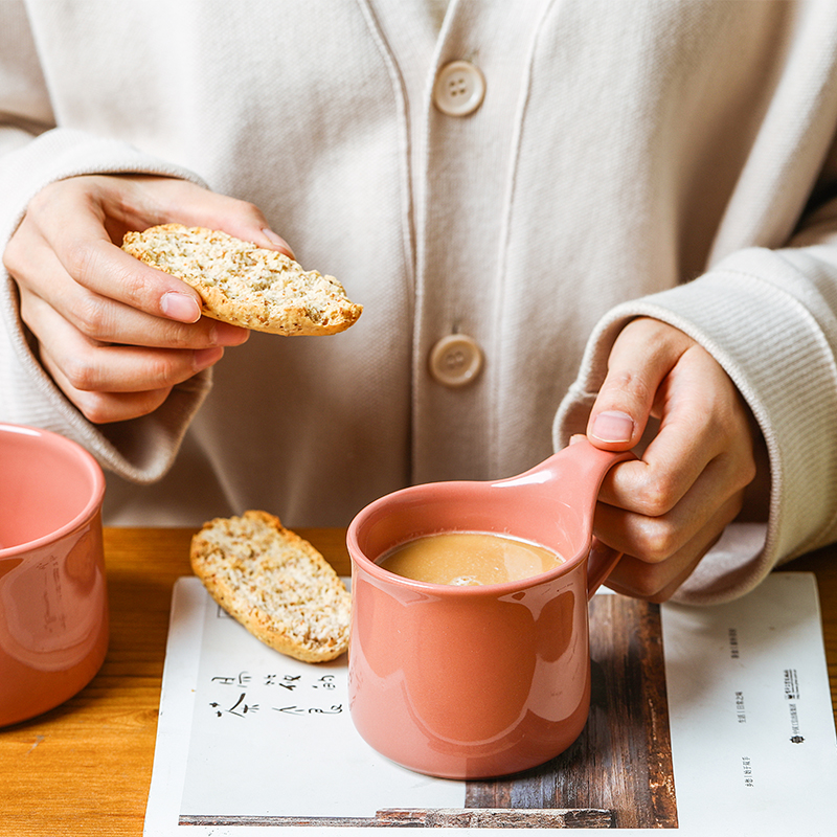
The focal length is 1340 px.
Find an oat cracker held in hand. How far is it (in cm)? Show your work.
Pixel: (246, 280)
Edges: (127, 234), (353, 322)
Span in pixels = √((353 - 127)² + (322 - 234)²) = 243 px
True span ≈ 9.4 cm
Depth = focal length × true span / span in pixels = 1340 × 9.4 / 243 = 51.8 cm
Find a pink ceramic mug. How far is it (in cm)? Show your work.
Pixel: (479, 634)
Edges: (420, 769), (583, 439)
Span in pixels = √((583 - 420)² + (769 - 439)²) = 368 px
True span ≈ 12.5 cm
Depth = focal length × true span / span in pixels = 1340 × 12.5 / 368 = 45.5 cm
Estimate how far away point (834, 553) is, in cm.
59.6
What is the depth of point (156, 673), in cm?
51.9
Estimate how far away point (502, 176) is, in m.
0.64
